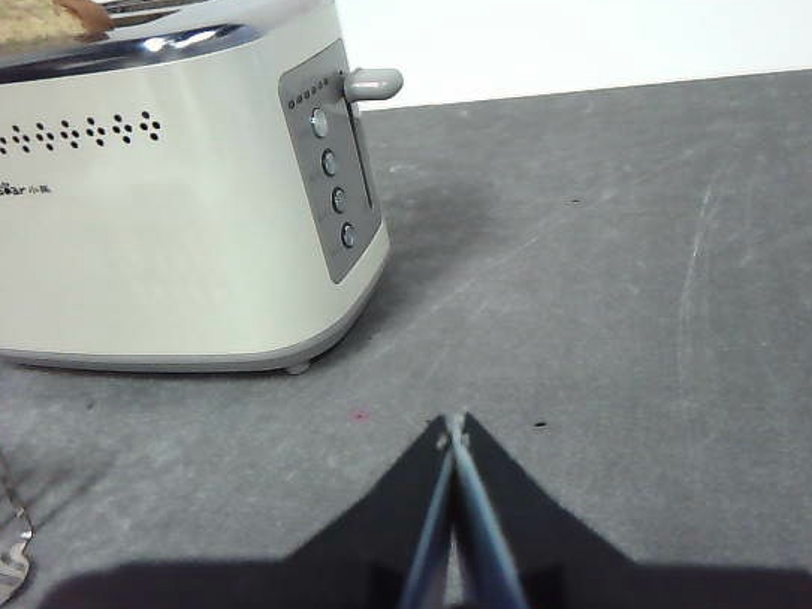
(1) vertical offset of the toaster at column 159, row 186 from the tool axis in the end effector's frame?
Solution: Offset is 11 mm up.
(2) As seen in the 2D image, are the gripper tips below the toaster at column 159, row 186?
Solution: Yes.
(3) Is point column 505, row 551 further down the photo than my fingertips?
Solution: Yes.
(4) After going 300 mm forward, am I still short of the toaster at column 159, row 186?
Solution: No
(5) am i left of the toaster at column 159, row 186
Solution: No
